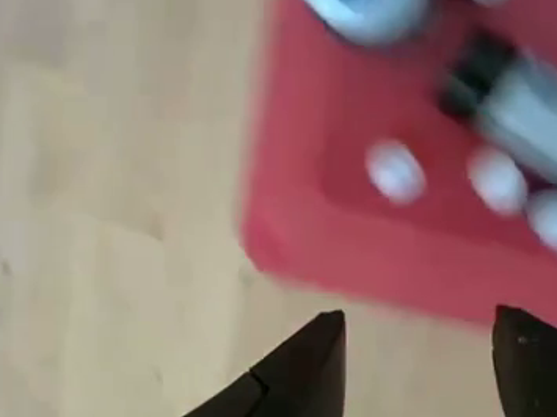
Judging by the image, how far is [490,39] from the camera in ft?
0.632

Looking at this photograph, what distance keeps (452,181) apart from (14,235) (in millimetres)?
232

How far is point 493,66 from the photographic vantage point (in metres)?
0.186

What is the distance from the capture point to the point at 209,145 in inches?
9.83

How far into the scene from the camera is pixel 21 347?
12.61 inches

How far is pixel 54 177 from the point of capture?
0.921 feet

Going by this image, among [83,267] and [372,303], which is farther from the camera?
[83,267]

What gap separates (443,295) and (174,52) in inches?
6.58

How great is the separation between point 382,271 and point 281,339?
0.067 m

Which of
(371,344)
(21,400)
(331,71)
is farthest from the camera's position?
(21,400)

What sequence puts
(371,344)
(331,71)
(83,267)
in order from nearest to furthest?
(331,71) → (371,344) → (83,267)

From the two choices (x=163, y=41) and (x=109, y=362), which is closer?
(x=163, y=41)

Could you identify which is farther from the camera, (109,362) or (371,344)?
(109,362)

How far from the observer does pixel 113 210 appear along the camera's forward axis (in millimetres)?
276

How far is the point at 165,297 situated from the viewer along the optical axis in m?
0.281

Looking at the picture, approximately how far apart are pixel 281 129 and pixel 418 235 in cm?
8.0

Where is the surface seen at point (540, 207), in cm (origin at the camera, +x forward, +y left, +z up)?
(20.1, -11.1, 0.1)

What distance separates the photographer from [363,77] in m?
0.219

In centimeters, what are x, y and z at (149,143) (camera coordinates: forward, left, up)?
(25.9, 6.0, 3.1)

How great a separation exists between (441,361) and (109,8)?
228 millimetres

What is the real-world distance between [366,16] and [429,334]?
15.0 centimetres

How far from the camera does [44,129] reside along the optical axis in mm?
274

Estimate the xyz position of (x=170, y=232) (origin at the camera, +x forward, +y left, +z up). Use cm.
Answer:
(26.9, 5.3, -1.3)
